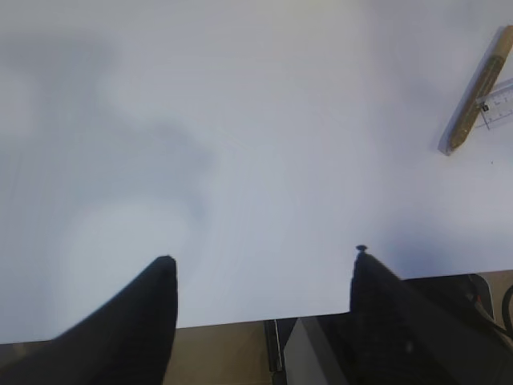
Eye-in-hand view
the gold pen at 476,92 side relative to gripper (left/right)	right
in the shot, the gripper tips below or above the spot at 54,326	above
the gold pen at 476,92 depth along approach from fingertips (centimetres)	25.9
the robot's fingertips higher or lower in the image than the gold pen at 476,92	lower
